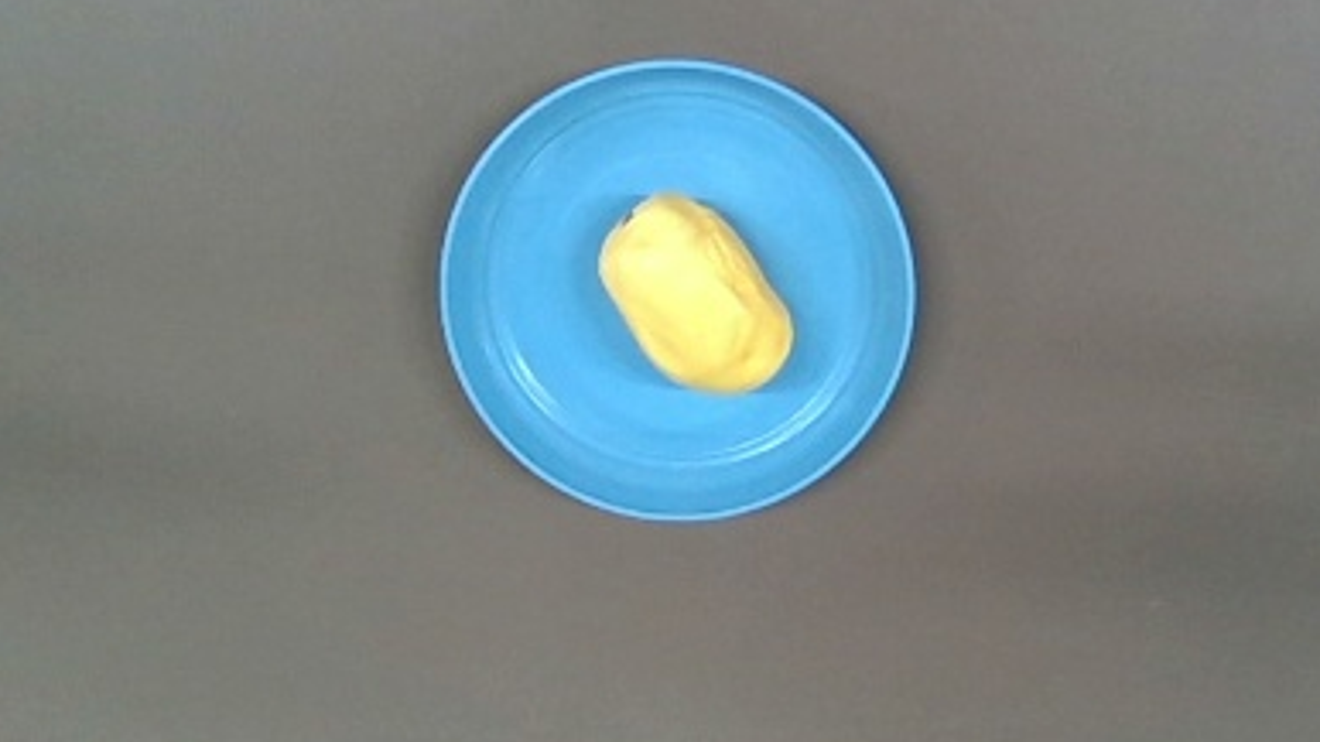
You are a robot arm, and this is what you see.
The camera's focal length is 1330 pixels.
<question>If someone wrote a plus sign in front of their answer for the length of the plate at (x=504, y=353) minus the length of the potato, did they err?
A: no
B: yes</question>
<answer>A: no</answer>
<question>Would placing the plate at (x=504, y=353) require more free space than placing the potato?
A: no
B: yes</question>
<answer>B: yes</answer>
